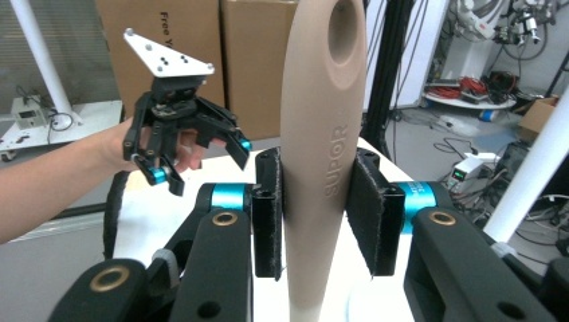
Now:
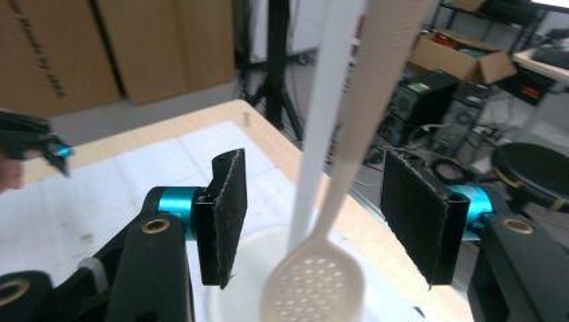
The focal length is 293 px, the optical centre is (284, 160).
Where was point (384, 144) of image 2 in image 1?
[492, 210]
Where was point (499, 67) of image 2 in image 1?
out of view
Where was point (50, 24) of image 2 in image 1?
hidden
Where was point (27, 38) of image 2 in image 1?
hidden
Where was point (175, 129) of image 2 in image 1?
hidden
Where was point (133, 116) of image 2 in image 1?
hidden
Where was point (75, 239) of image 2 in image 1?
hidden
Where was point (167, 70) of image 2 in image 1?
[269, 113]
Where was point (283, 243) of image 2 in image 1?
hidden
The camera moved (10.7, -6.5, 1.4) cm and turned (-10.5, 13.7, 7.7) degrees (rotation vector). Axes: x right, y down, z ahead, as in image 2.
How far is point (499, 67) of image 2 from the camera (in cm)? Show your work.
Match in image 1: out of view, so can't triangulate
Estimated depth ≈ 215.6 cm
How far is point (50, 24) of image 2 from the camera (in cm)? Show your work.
Match in image 1: hidden, so can't triangulate
Estimated depth ≈ 144.7 cm
